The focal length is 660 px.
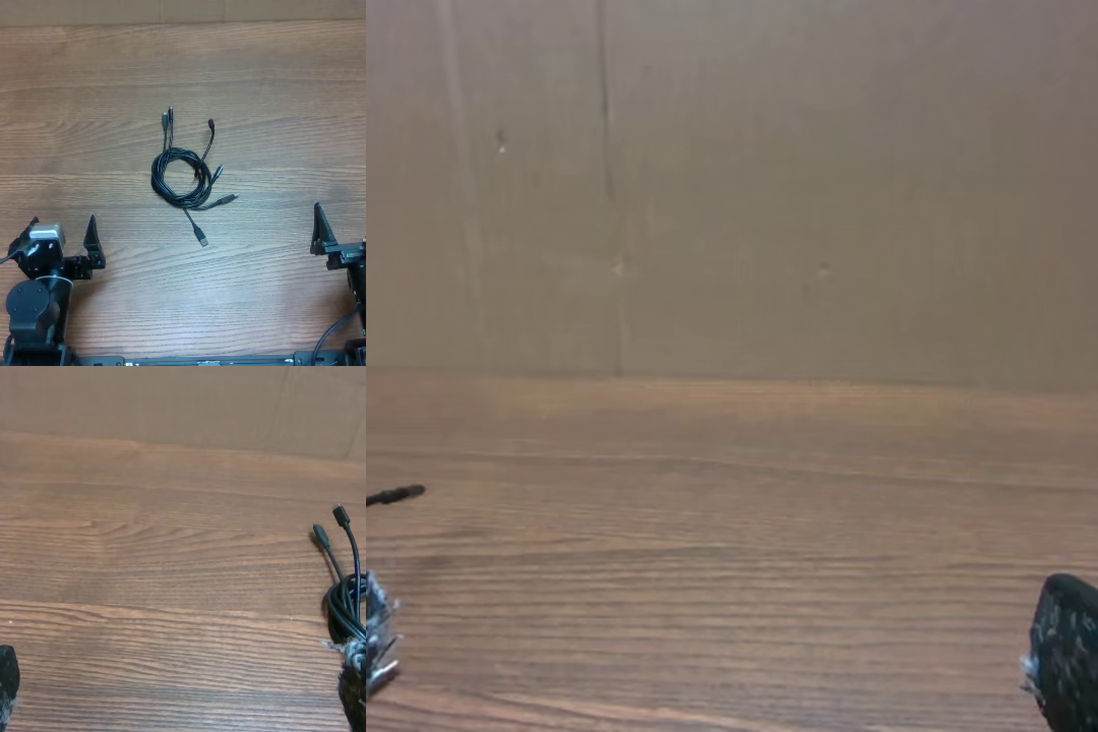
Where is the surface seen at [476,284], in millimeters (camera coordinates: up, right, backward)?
(80, -247, -631)

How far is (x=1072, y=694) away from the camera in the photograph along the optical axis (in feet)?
0.29

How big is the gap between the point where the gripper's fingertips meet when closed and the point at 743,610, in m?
0.29

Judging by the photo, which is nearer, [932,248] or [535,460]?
[535,460]

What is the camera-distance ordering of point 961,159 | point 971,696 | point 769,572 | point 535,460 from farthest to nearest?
point 961,159
point 535,460
point 769,572
point 971,696

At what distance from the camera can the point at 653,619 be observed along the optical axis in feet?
1.18

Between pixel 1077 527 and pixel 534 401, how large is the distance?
0.45 m

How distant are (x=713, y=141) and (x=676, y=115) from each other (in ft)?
0.12

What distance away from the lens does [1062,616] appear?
8.9 cm

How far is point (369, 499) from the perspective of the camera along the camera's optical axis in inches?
18.01

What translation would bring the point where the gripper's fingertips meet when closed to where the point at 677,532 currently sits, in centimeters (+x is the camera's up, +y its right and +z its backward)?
(-7.3, -3.3, -33.3)

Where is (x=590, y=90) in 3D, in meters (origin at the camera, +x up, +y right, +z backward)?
(0.235, -0.120, -0.556)

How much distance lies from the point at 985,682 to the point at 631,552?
0.21 m

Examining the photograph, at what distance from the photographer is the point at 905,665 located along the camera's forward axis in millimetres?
329

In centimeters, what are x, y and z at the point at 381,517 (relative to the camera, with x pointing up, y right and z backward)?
(-10.3, -24.0, -44.3)

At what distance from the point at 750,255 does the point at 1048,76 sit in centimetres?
27.7

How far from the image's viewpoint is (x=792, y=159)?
1.851ft

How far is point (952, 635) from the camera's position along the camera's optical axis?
0.35 meters

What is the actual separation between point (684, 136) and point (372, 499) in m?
0.38

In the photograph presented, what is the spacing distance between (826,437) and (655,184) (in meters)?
0.27

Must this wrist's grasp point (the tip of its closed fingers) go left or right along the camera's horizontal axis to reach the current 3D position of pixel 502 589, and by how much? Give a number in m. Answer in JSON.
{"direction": "left", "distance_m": 0.131}

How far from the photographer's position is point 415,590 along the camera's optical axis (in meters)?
0.38

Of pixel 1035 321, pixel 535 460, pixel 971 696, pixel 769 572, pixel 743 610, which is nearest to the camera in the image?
pixel 971 696

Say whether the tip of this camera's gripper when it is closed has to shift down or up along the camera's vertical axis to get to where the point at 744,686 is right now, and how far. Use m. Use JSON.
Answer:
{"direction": "down", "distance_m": 0.120}

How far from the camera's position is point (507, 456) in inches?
20.34

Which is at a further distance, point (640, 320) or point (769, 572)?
point (640, 320)

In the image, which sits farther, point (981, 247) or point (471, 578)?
point (981, 247)
